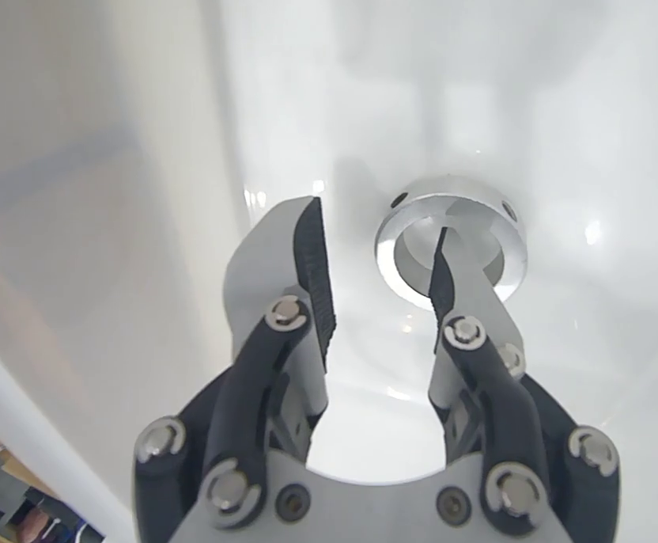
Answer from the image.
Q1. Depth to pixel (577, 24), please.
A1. 83 mm

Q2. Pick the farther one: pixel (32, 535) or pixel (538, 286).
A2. pixel (32, 535)

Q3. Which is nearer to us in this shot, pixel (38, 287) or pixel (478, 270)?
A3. pixel (478, 270)

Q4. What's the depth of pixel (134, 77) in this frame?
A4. 138 mm

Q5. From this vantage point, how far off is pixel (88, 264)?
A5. 150 mm

